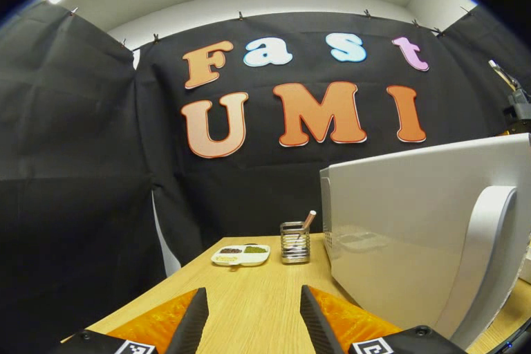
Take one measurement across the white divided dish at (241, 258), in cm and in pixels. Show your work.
Real size ≈ 16.9 cm
Edges: (213, 255), (269, 255)
Size in the image = 269 − 213 = 56 px
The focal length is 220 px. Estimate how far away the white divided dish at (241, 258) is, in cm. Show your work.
Depth = focal length × real size ÷ size in the image = 220 × 16.9 ÷ 56 = 66.4 cm
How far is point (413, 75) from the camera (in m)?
0.690
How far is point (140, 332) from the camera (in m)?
0.085
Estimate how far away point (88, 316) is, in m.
0.516
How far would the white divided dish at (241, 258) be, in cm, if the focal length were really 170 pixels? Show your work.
Depth = focal length × real size ÷ size in the image = 170 × 16.9 ÷ 56 = 51.3 cm
